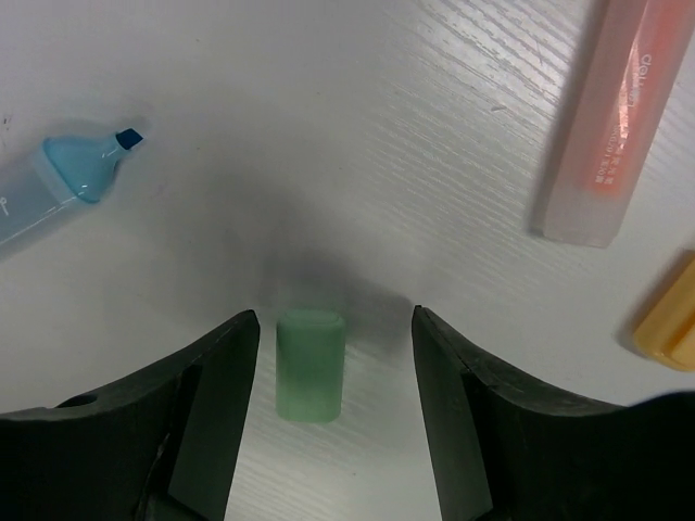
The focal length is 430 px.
Which lies at the greater depth: the spot at pixel 306,292 or the spot at pixel 248,15?
spot at pixel 306,292
How much distance separates the camera from the spot at pixel 287,384, in millimeters? Leave out the unit.
149
Find the depth of the spot at pixel 104,238. In millimeters, please. Leave out the unit.
145
How far off is the spot at pixel 327,341 from whoever took this picture, in millimeters? Leave out the unit.
143
